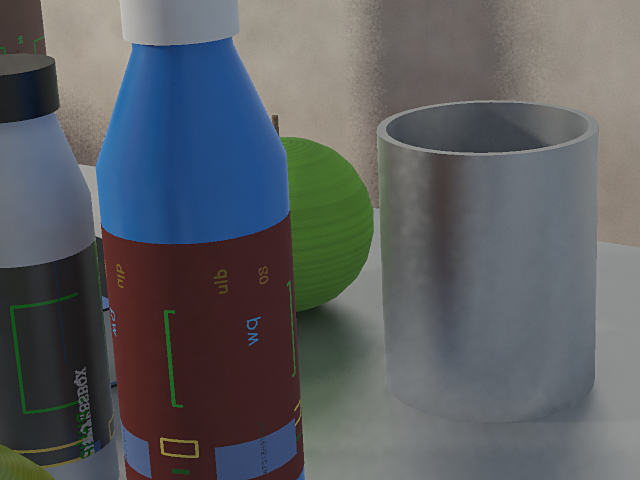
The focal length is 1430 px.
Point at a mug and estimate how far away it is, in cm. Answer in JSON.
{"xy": [489, 258], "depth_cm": 44.2}
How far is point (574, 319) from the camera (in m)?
0.46
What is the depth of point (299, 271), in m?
0.53
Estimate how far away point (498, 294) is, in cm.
44.5
